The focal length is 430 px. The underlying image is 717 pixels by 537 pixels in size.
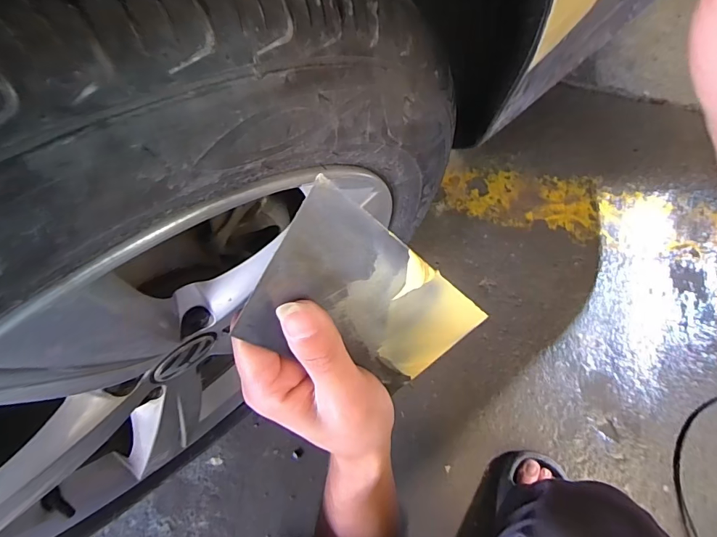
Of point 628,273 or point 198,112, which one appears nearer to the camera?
point 198,112

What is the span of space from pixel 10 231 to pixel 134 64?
6.0 cm

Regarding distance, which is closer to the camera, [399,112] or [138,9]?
[138,9]

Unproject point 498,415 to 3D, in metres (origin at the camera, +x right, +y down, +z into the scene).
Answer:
(0.230, 0.240, 0.700)

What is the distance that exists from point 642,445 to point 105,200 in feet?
2.729

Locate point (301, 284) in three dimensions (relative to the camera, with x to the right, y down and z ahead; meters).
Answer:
(-0.023, 0.006, 0.174)

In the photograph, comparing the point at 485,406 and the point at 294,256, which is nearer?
the point at 294,256

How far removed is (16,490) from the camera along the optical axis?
0.302 metres

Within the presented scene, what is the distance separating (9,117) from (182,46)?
0.165 ft

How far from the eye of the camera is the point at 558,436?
694mm

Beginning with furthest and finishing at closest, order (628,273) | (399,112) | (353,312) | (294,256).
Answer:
(628,273), (399,112), (353,312), (294,256)

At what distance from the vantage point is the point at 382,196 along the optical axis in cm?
36.5

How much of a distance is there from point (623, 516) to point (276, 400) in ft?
0.840

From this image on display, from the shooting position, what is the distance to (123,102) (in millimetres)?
124

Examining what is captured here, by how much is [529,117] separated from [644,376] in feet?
1.643

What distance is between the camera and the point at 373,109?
219 mm

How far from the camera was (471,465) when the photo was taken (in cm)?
67.7

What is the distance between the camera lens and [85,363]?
235mm

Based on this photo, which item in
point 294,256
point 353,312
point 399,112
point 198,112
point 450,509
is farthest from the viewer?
point 450,509

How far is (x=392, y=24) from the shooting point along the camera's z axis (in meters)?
0.207

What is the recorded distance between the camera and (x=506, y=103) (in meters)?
0.433

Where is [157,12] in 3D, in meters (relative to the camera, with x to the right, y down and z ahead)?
(-0.058, -0.074, 0.124)

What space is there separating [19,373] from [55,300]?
0.206 ft
